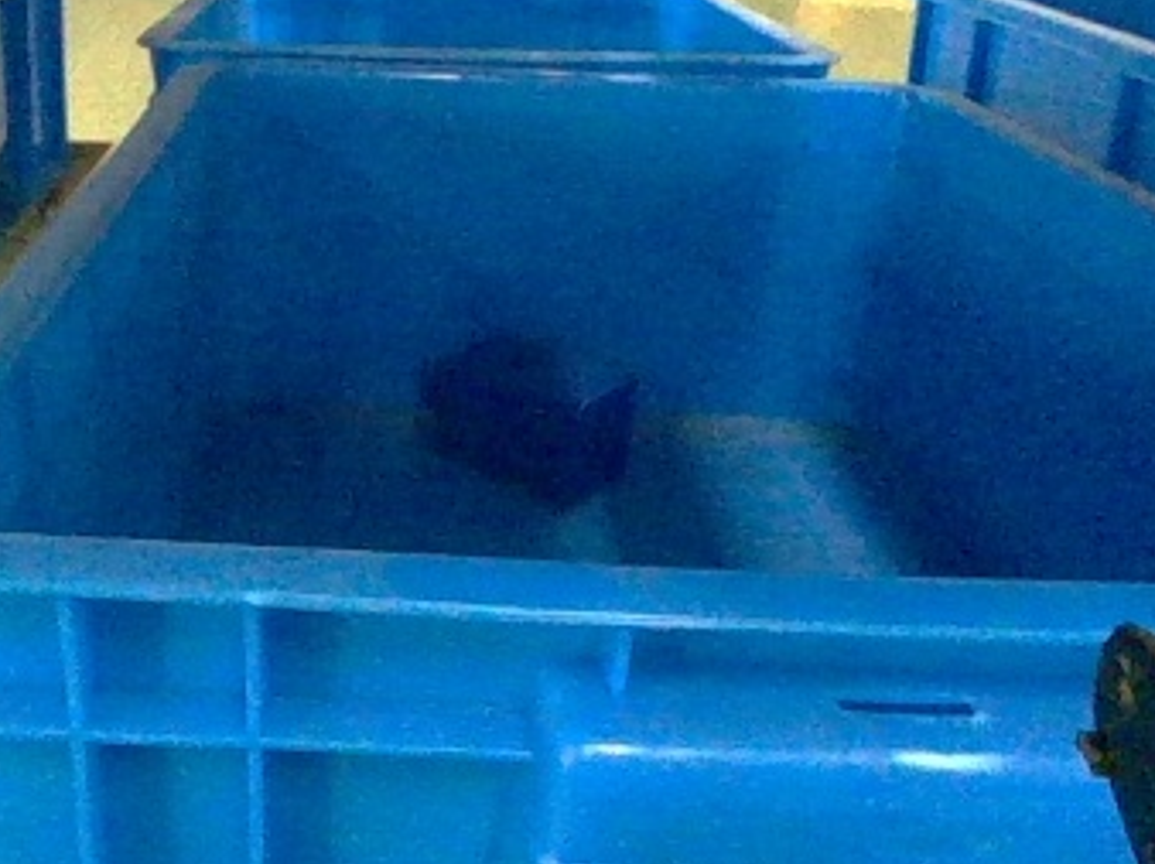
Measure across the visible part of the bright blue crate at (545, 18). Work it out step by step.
Physical size ≈ 32.4 cm
Edge pixels: (158, 23), (756, 16)
Apparent size = √((756 − 158)² + (23 − 16)²) = 598 px
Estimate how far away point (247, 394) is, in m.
0.615
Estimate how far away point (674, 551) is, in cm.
52.8
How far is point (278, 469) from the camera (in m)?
0.573
